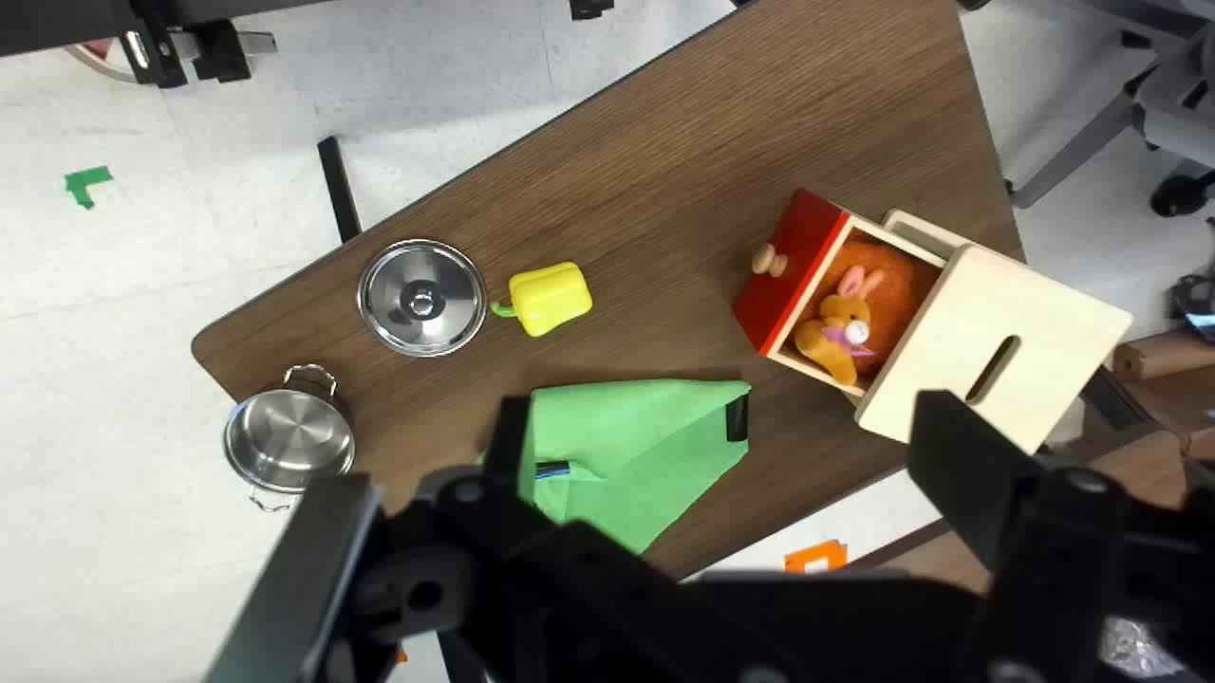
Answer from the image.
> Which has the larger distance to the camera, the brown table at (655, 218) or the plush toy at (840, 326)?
The brown table is the more distant one.
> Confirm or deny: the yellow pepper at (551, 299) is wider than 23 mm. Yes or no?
Yes.
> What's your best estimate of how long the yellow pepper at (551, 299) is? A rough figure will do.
Estimated 72 mm.
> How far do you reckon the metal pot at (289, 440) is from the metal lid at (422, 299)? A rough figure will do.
The distance is about 171 mm.
